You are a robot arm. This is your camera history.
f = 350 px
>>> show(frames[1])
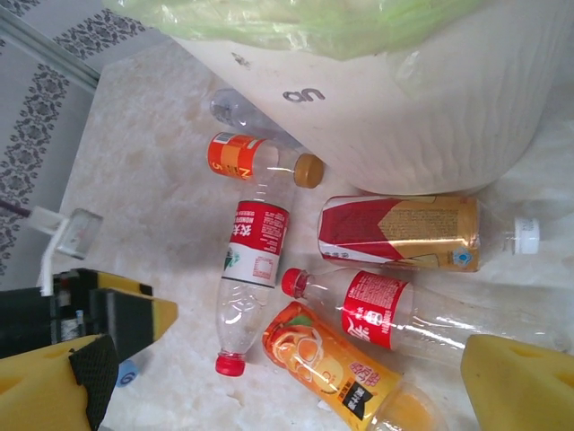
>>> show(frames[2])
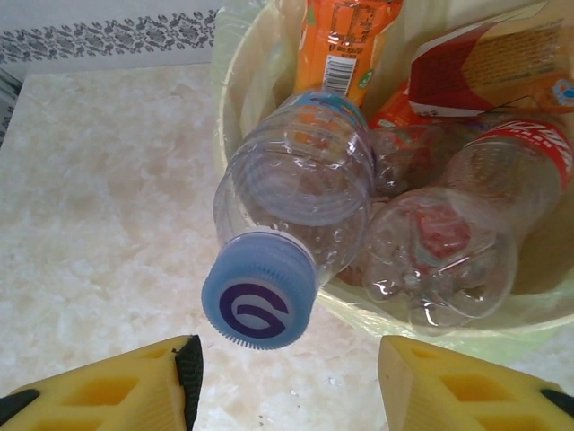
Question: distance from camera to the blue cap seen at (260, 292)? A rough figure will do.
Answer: 9 centimeters

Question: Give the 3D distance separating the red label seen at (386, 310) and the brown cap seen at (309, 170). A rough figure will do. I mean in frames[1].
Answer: 18 centimeters

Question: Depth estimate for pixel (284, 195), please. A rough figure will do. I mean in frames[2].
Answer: 16 centimeters

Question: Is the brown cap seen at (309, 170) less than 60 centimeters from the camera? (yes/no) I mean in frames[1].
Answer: yes

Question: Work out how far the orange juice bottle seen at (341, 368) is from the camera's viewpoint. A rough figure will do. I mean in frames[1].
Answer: 30 centimeters

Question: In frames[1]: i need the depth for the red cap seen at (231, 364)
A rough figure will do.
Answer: 38 centimeters

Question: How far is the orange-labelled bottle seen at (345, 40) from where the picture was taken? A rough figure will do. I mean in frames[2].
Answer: 22 centimeters

